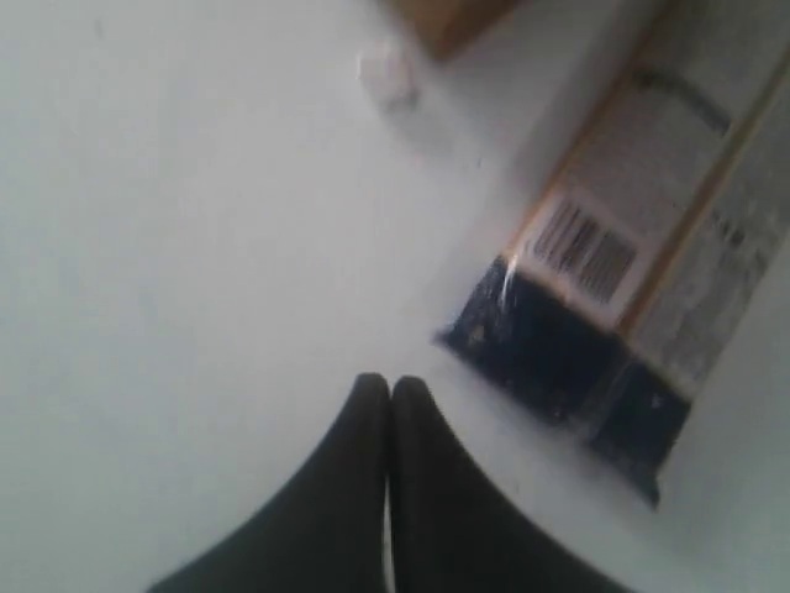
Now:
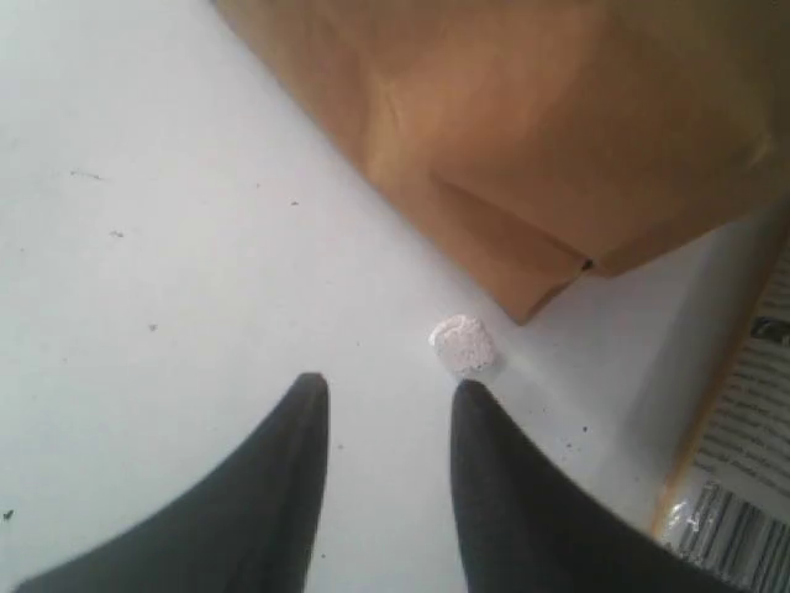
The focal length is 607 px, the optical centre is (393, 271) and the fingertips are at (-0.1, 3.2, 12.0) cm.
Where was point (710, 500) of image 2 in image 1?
[562, 214]
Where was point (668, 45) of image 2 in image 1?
out of view
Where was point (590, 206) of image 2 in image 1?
out of view
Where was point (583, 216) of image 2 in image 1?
out of view
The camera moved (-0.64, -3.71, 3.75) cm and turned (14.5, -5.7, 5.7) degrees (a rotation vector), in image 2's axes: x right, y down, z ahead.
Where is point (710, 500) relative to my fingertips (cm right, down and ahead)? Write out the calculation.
Match in image 1: (562, 214)
Lens distortion: small
With the camera's turn undone = (562, 214) rotated by (-14.5, 5.7, -5.7) degrees = (631, 349)
Parallax in y = 349 - 500 = -151 px
Pixels from centre = 349 - 271 = 78 px
Depth = (focal length × move down - pixels from centre × move ahead) / parallax = (607 × (-3.71) - 78 × 3.75) / (-151) = (-2251.97 - 292.5) / (-151) = -2544.47 / (-151) = 16.9 cm
Right of the camera = (x - centre x) × depth / focal length = (710 - 393) × 16.9 / 607 = 8.8 cm
Down from the camera = (y - centre y) × depth / focal length = (500 - 271) × 16.9 / 607 = 6.4 cm
Offset = (right, down, depth) - fingertips = (8.8, 6.4, 16.9) - (-0.1, 3.2, 12.0) = (8.9, 3.2, 4.9) cm
Between the fingers? no
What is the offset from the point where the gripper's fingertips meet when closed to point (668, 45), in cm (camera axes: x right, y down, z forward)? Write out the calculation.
Match in image 1: out of view, so can't triangulate
Depth by eye ≈ 10.8 cm
Right of the camera = (x - centre x) × depth / focal length = (668 - 393) × 10.8 / 607 = 4.9 cm
Down from the camera = (y - centre y) × depth / focal length = (45 - 271) × 10.8 / 607 = -4.0 cm
Offset = (right, down, depth) - fingertips = (4.9, -4.0, 10.8) - (-0.1, 3.2, 12.0) = (5.0, -7.2, -1.2) cm
Between the fingers? no
